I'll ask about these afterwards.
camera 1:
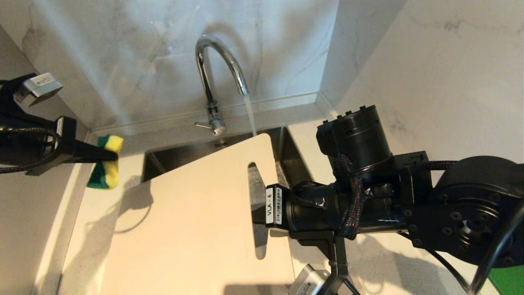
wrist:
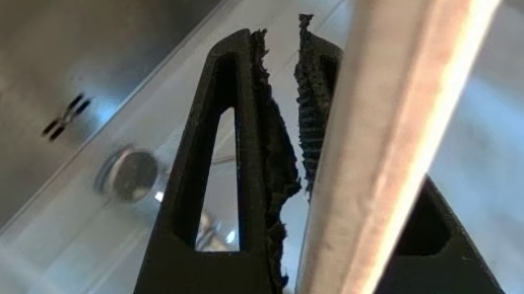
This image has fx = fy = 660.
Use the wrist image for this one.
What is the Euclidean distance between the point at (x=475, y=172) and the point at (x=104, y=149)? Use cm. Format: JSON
{"answer_cm": 35.7}
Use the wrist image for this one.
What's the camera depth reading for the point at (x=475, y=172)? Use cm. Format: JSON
{"answer_cm": 65.7}
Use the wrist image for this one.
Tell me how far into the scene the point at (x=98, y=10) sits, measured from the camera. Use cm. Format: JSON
{"answer_cm": 60.2}
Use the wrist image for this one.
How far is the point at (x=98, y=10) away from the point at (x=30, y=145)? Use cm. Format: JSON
{"answer_cm": 14.3}
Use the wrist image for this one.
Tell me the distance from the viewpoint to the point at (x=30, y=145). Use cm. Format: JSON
{"answer_cm": 55.5}
